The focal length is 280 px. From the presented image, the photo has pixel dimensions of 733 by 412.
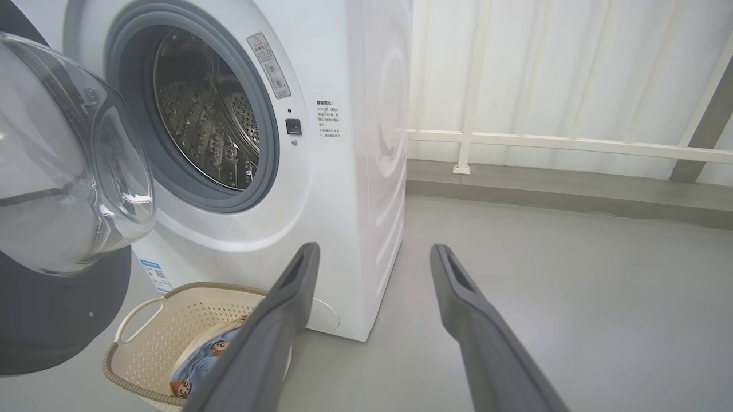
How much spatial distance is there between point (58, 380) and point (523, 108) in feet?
5.43

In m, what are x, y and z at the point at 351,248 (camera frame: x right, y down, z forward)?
(-0.024, 0.032, 0.470)

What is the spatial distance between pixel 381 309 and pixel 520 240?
0.56 meters

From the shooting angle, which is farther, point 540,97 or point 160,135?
point 540,97

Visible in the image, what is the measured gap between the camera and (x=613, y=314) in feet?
2.19

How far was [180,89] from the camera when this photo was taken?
27.10 inches

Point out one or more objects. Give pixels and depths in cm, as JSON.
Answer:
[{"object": "low step", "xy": [544, 189], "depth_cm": 110.5}]

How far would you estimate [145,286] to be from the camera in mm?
808

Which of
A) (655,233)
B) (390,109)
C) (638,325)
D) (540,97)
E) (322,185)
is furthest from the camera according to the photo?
(540,97)

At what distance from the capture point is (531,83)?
1.09m

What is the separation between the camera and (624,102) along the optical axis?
3.347 ft

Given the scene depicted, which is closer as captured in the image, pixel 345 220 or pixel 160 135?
pixel 345 220

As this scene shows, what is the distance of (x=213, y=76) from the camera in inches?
30.27

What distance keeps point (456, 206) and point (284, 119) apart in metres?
0.90

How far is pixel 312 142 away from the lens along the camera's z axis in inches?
15.36

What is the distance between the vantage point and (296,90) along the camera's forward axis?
377 millimetres

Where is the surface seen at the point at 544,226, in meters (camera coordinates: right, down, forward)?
(0.649, -0.010, 1.005)

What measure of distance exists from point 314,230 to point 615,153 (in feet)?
4.13
